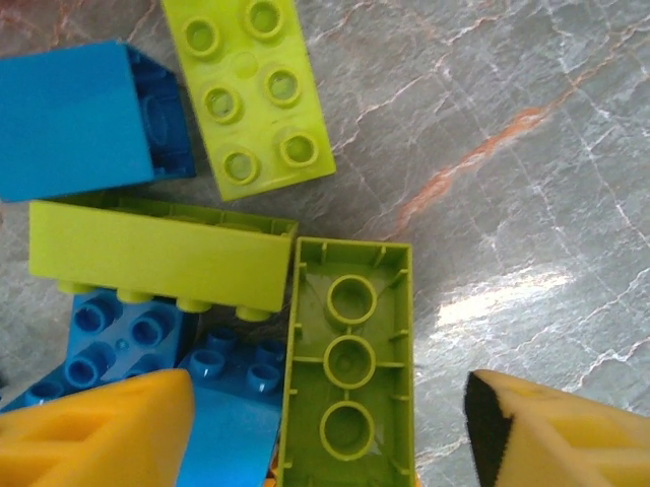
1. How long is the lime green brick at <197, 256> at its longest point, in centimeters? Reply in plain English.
The overall length of the lime green brick at <197, 256> works out to 6.3 cm.
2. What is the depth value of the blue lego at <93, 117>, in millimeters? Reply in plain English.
The camera sees the blue lego at <93, 117> at a depth of 90 mm.
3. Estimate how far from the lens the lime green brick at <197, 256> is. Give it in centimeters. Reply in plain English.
Measured from the camera, the lime green brick at <197, 256> is 9.6 cm away.
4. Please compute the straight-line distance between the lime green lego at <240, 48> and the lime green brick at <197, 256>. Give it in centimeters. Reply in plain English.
The 3D distance between the lime green lego at <240, 48> and the lime green brick at <197, 256> comes to 5.3 cm.
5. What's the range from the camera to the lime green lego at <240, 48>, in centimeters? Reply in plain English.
From the viewpoint of this photo, the lime green lego at <240, 48> is 9.9 cm away.
